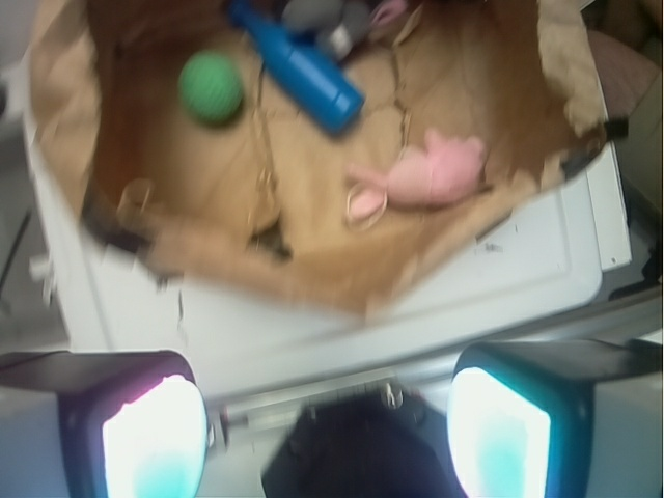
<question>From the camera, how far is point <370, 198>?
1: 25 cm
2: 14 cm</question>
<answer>1</answer>
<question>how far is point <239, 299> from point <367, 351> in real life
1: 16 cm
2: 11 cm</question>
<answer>2</answer>
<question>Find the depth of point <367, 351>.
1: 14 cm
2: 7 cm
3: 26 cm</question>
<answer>3</answer>
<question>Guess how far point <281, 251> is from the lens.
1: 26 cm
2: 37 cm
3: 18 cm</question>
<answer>1</answer>
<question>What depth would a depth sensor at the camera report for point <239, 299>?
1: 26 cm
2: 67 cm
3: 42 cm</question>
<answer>1</answer>
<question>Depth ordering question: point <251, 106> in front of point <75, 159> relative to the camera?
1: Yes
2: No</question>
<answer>2</answer>
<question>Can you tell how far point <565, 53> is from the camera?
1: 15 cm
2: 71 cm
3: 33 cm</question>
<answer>1</answer>
